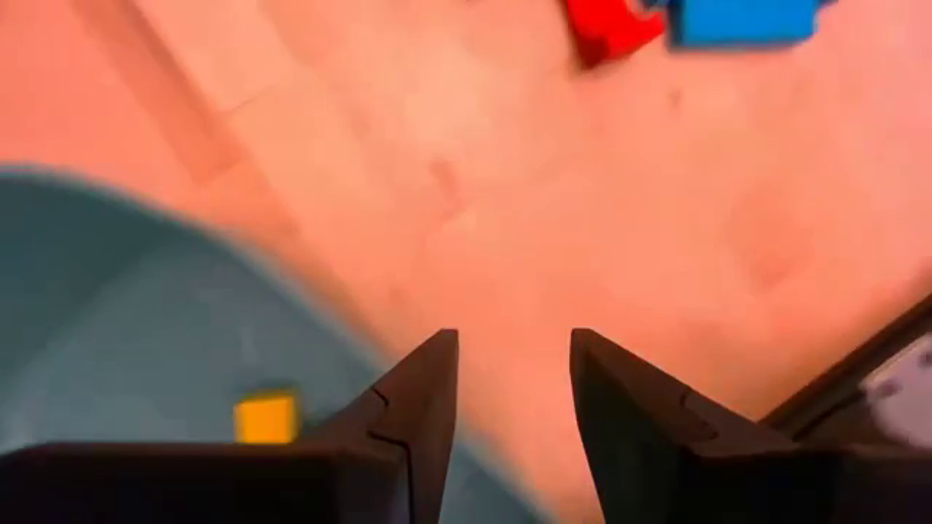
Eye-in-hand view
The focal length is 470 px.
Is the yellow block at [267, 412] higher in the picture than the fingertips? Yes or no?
No.
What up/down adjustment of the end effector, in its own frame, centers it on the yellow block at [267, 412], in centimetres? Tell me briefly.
It's 8.8 centimetres down.
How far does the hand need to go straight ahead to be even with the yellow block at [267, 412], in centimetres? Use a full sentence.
The forward distance from the fingertips along the approach axis to the yellow block at [267, 412] is 8.8 centimetres.
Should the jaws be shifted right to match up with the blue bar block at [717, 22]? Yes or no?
yes
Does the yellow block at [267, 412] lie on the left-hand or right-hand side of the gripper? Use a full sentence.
The yellow block at [267, 412] is positioned to the gripper's left.
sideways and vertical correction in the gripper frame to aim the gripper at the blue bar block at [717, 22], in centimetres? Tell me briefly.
You'd move 11.4 centimetres right and 8.7 centimetres up.
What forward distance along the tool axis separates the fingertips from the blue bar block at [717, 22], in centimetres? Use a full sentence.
Along the tool axis, the blue bar block at [717, 22] sits beyond the tool tip by 16.7 centimetres.
